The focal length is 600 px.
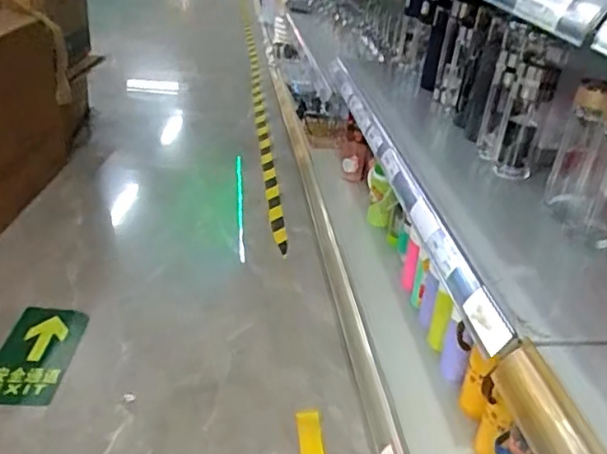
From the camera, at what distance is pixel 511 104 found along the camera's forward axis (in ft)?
3.29

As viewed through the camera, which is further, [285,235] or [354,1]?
[354,1]

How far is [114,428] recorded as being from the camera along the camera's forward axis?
3.345 feet

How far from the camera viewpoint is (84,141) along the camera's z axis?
6.535ft

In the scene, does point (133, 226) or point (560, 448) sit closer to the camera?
point (560, 448)

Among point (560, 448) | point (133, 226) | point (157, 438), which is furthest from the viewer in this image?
point (133, 226)

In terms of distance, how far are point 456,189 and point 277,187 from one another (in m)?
0.80

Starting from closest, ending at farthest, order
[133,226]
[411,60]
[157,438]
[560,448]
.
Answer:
[560,448] → [157,438] → [411,60] → [133,226]

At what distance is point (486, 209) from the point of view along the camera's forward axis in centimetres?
106.6

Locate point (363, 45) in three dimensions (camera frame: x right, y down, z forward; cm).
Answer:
(20.2, -60.2, 202.1)

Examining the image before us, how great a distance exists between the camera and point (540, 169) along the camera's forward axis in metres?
1.03

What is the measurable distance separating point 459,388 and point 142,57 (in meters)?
2.14

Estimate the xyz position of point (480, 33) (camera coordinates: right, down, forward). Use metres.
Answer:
(0.348, -0.380, 1.180)

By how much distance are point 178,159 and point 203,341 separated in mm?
949

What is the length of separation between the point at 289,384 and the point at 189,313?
31.6 centimetres

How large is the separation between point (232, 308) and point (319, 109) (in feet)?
3.06

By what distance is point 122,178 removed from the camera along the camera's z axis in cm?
201.4

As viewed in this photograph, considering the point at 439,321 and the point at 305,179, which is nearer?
the point at 439,321

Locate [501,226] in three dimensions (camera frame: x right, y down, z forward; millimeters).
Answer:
(339, -1, 1019)

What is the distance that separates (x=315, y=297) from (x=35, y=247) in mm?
697

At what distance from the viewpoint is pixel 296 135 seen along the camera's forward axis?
6.902ft

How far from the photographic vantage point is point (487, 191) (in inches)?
42.99

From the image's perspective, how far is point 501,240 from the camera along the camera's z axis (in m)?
1.01
